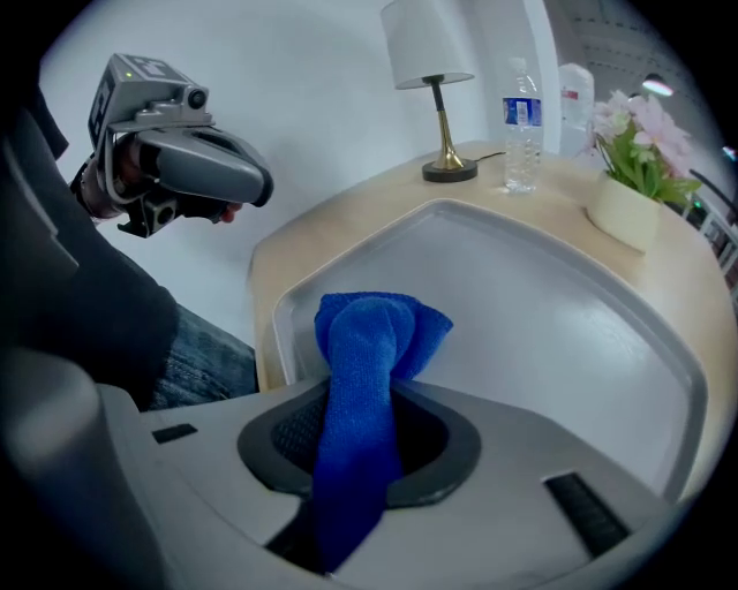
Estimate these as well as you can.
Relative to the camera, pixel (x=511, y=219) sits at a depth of 0.14 metres.
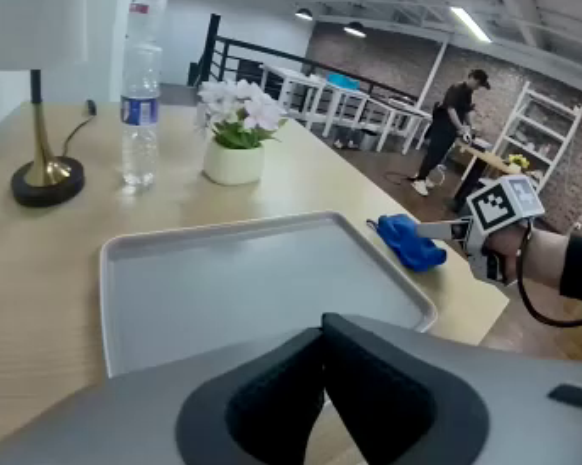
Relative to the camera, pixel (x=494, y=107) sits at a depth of 3.39 metres.
